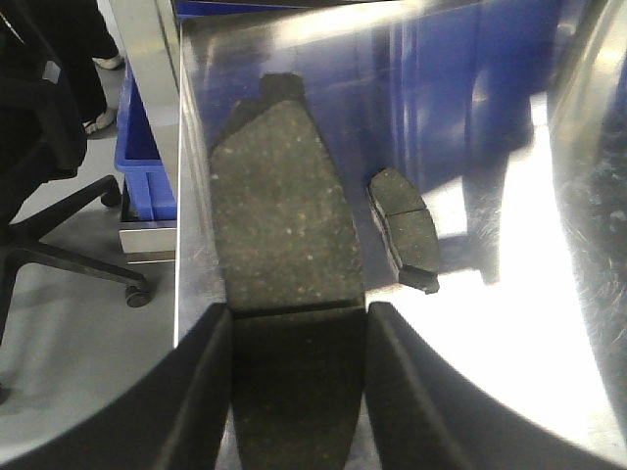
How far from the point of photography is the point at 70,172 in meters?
0.946

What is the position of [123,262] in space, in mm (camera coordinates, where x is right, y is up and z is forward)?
(-471, -133, 1305)

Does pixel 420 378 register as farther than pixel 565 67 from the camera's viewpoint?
No

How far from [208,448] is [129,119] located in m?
0.856

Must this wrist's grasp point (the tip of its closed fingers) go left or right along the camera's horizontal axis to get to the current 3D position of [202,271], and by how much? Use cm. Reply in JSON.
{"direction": "left", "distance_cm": 6.9}

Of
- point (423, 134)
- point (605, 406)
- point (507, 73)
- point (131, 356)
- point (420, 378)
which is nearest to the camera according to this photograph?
point (420, 378)

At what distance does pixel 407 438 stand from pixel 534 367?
0.808 ft

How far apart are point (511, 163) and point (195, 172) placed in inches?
10.39

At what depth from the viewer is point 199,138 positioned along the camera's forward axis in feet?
1.419

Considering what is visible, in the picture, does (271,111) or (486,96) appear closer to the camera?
(271,111)

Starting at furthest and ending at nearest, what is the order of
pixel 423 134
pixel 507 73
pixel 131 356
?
pixel 131 356, pixel 507 73, pixel 423 134

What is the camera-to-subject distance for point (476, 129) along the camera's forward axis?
0.433 metres

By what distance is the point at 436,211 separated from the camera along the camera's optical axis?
37.2cm

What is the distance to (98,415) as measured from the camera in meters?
0.073

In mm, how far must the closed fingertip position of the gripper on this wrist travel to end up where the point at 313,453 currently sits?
51

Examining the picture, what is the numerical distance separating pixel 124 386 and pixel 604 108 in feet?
3.404

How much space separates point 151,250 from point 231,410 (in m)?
0.860

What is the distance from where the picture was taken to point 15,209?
840mm

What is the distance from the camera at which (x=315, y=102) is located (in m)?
0.462

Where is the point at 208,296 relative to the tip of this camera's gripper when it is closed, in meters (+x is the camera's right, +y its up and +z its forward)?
(-0.062, -0.026, 0.207)

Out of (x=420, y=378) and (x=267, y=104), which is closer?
(x=420, y=378)

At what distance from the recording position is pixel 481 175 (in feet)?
1.299

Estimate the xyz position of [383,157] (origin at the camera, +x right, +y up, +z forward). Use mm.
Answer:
(71, 48, 412)

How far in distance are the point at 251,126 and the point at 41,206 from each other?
4.755 feet

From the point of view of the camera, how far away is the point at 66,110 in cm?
88.5

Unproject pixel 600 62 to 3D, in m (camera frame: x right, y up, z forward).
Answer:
(0.310, 0.156, 0.502)

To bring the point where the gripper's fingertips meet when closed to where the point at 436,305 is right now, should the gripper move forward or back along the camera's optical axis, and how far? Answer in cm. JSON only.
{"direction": "forward", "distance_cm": 19.9}
